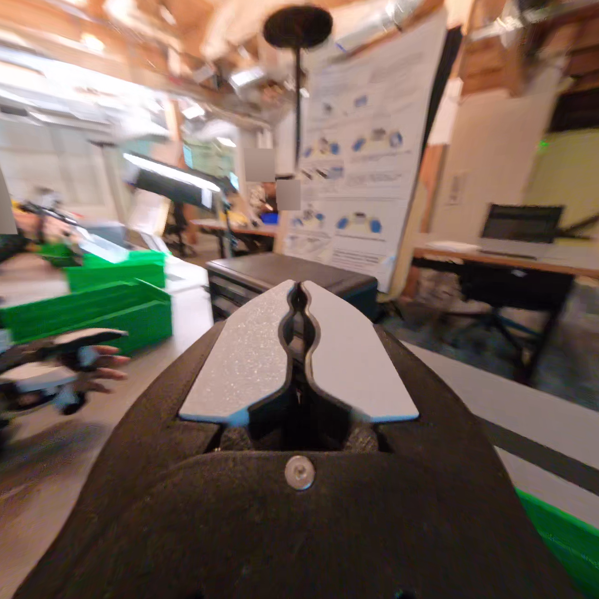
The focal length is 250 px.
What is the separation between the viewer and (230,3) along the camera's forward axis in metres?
3.266

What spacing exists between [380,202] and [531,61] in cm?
641.5

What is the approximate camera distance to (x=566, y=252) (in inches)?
57.93

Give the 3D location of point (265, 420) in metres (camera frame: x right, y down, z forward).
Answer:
(-0.010, 0.033, 0.069)

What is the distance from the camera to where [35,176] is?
458.3cm

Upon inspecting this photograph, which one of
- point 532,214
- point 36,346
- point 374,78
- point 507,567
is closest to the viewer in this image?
point 507,567

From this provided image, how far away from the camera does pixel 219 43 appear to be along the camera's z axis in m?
3.583

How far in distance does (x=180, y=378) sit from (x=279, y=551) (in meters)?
0.049

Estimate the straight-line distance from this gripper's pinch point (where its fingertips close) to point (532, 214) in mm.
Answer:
2472

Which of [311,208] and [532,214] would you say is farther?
[532,214]

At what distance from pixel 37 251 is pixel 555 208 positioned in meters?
3.095

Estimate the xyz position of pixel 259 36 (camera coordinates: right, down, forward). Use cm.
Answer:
(-63.2, -417.8, 399.0)

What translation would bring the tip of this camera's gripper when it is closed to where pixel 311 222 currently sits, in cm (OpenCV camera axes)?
(2.7, -16.5, 42.5)

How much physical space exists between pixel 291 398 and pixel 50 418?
1.256ft

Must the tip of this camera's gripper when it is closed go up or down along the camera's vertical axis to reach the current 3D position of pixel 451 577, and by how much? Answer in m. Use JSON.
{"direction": "down", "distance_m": 0.051}

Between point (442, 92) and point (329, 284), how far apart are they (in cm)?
35.8

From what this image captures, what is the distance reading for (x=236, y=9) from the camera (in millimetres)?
3229

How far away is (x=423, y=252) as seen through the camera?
1.522 m

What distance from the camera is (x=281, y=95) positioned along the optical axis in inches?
178.79

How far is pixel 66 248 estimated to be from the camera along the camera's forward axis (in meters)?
1.131

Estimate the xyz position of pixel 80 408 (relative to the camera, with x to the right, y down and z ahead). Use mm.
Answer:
(-328, 164, 377)

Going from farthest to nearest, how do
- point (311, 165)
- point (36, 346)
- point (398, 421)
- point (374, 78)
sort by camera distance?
point (311, 165), point (374, 78), point (36, 346), point (398, 421)

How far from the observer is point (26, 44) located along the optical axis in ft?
9.913

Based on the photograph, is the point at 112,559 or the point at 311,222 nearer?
the point at 112,559

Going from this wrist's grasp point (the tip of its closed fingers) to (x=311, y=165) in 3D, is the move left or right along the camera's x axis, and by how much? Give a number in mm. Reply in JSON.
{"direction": "right", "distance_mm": 27}

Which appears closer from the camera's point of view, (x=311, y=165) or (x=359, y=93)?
(x=359, y=93)

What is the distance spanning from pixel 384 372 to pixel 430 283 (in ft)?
11.618
